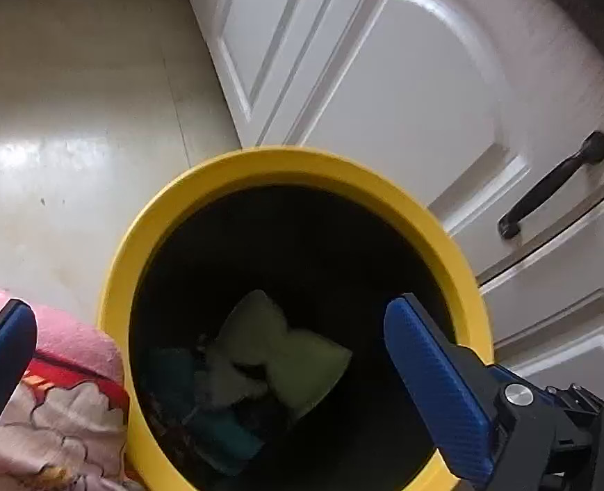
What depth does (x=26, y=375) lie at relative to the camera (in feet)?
0.426

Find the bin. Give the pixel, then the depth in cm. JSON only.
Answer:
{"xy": [136, 247], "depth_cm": 22.4}

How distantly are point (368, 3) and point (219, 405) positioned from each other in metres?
0.469

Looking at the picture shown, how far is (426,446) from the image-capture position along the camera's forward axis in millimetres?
277

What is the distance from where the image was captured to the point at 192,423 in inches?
15.77

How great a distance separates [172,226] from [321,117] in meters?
0.373

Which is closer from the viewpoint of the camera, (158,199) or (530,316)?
(158,199)

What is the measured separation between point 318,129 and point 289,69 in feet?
0.397

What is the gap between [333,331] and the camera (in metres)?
0.434

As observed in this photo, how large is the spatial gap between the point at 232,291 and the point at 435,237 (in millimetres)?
206

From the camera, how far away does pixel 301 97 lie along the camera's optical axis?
0.604 meters

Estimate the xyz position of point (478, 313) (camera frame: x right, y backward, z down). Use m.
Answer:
(0.137, -0.308, 0.054)

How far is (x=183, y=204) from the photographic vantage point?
0.251m

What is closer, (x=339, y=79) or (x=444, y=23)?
(x=444, y=23)

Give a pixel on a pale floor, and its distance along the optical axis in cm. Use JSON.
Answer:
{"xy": [11, 108], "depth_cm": 76.2}

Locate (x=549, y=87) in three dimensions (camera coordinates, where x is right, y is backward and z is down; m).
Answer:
(0.201, -0.278, -0.111)

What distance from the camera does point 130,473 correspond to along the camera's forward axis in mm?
168

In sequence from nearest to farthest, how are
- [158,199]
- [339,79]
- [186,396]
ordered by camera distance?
[158,199], [186,396], [339,79]

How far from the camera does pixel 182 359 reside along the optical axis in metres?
0.415
